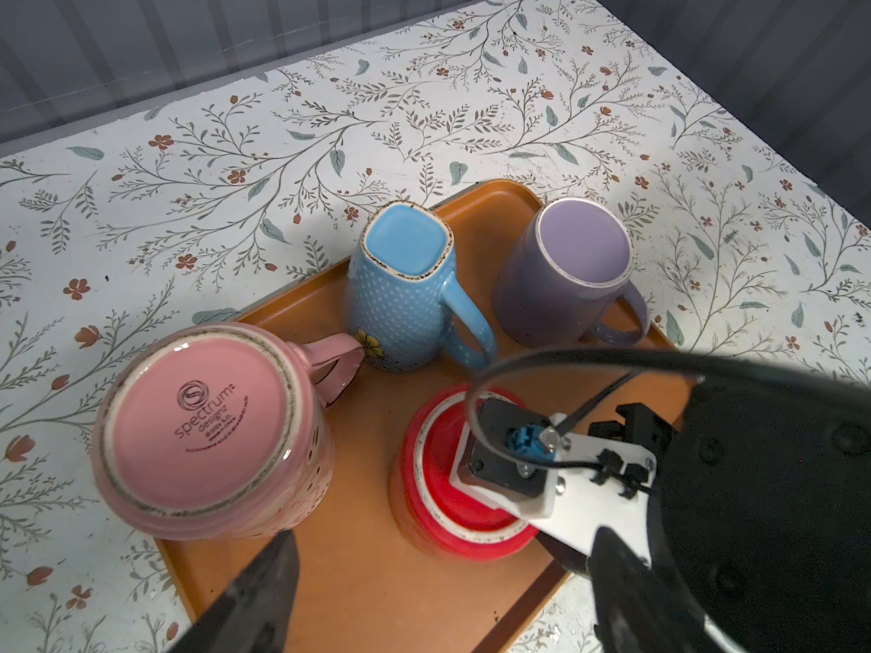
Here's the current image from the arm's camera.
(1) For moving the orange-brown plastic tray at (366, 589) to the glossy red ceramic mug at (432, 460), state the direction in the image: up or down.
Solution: Up
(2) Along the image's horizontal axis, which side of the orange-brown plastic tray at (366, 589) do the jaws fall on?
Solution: Right
